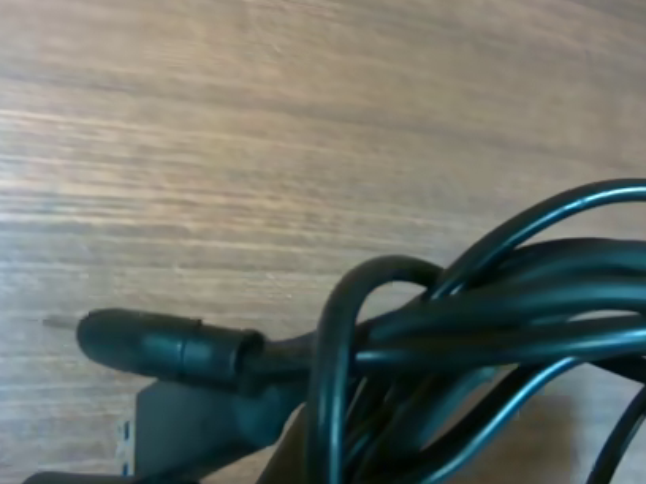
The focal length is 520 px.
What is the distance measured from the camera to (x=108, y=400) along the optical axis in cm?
17.4

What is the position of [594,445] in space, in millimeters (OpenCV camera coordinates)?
(128, 96, 233)

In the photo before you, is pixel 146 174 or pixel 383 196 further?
pixel 383 196

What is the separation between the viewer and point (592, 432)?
0.234 meters

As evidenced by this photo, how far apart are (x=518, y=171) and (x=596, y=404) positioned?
0.389ft

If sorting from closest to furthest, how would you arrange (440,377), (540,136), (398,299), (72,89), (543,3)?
(440,377), (72,89), (398,299), (540,136), (543,3)

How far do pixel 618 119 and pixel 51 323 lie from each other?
0.299m

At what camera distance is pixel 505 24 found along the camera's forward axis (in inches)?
10.77

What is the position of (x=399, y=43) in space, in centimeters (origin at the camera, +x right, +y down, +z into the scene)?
(3.7, -9.6, 24.7)

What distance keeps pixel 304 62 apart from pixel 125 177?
0.092 m

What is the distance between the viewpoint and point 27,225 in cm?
17.8

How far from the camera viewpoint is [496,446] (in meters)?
0.216

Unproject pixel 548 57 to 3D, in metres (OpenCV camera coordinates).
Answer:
(0.124, -0.102, 0.279)

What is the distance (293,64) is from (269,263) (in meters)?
0.089

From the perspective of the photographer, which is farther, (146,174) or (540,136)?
(540,136)

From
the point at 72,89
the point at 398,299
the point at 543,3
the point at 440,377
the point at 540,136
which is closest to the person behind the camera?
the point at 440,377

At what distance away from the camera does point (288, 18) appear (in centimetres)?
23.0

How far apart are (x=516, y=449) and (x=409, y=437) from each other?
15.7 centimetres

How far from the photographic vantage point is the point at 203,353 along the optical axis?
0.327 feet

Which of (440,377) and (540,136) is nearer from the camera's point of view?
(440,377)

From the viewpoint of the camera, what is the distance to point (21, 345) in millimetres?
170

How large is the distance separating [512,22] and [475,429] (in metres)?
0.250

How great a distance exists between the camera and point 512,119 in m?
0.260
